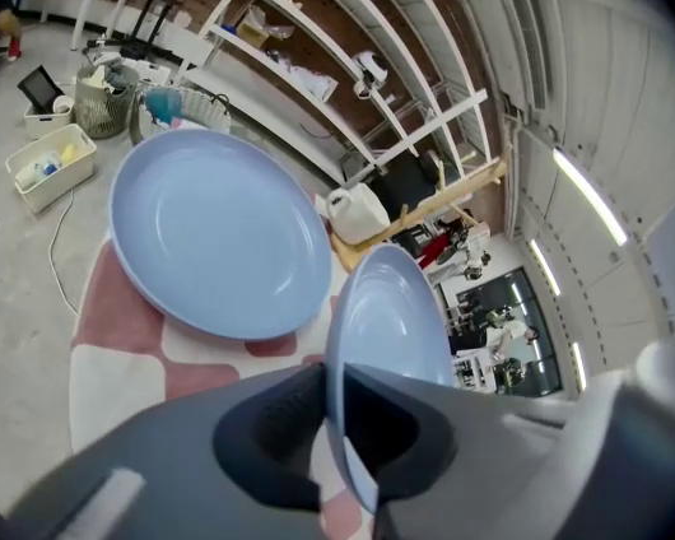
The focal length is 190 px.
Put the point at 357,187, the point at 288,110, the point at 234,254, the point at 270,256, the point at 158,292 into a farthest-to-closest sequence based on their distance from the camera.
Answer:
the point at 288,110 → the point at 357,187 → the point at 270,256 → the point at 234,254 → the point at 158,292

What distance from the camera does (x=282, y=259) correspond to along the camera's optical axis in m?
0.237

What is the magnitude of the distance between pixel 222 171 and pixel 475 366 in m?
3.299

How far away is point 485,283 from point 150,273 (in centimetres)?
636.0

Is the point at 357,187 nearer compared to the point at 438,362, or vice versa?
the point at 438,362

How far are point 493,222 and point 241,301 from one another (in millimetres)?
6101

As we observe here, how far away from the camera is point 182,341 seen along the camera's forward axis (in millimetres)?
119

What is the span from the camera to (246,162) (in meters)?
0.226

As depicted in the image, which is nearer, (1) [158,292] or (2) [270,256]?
(1) [158,292]

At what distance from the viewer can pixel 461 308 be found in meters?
4.875

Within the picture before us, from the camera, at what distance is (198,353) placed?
4.93 inches

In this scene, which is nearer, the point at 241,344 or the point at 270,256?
the point at 241,344

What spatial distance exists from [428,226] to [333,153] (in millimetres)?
2128

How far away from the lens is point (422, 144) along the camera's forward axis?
229.9 cm

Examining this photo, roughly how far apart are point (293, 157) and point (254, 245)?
6.780 feet

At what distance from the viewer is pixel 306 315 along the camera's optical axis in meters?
0.191

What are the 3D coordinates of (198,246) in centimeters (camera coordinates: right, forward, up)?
(-13.2, 15.5, 2.3)

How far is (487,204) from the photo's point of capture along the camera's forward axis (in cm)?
367.1

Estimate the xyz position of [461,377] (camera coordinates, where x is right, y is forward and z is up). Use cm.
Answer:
(259.9, 329.8, -221.2)

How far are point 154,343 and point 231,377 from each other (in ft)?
0.226

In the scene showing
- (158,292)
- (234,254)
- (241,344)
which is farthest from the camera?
(234,254)

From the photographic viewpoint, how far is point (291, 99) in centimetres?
167.0

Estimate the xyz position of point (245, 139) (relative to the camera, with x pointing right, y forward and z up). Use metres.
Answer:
(-0.523, 0.910, 0.761)
